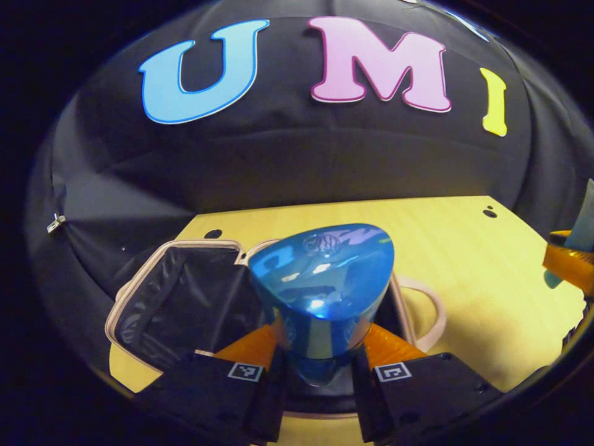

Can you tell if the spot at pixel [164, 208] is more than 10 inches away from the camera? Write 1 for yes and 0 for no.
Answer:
1
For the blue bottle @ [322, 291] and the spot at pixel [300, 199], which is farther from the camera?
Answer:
spot at pixel [300, 199]
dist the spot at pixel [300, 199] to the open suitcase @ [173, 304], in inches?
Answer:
17.6
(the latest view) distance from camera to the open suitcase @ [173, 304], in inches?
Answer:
10.4
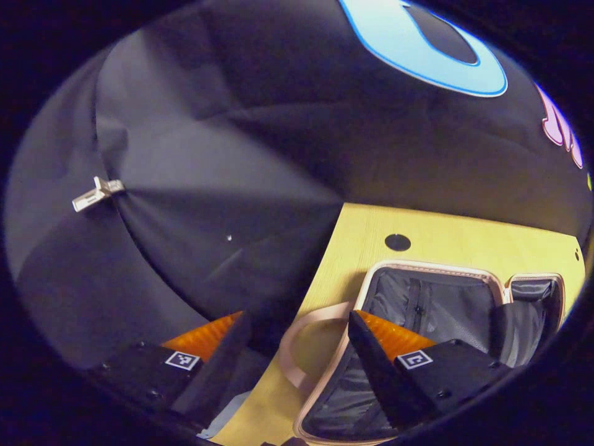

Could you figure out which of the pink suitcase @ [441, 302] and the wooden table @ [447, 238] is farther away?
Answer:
wooden table
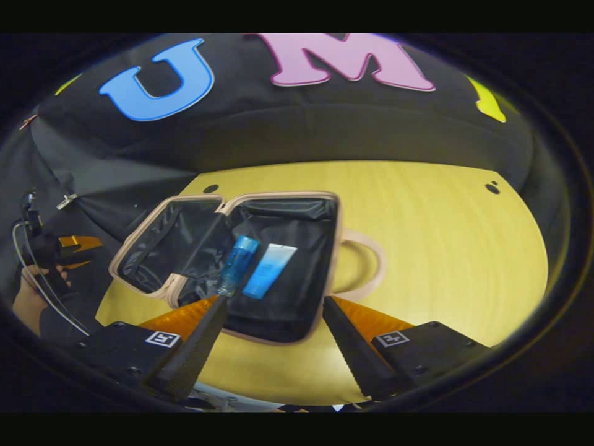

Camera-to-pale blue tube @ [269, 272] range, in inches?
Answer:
10.8
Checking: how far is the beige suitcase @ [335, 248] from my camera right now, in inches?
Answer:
9.8
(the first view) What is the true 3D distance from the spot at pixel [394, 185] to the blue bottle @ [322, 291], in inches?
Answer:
22.0
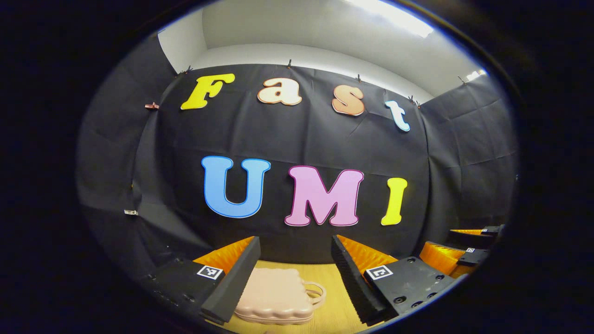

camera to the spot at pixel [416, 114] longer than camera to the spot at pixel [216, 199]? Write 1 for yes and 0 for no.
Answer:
1
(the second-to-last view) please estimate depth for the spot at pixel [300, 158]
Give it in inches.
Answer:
21.4
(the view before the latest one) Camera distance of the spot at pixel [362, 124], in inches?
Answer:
15.4
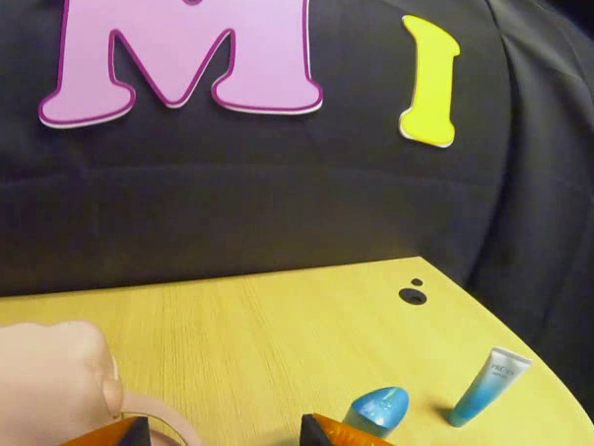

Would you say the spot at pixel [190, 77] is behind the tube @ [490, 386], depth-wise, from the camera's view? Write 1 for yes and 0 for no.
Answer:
1
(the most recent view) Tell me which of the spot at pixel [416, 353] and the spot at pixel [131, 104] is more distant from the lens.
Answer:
spot at pixel [416, 353]
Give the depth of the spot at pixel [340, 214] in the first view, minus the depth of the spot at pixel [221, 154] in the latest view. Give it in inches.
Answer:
5.1
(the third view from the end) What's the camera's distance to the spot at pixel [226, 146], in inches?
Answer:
19.3
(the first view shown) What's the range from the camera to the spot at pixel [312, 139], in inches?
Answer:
16.8
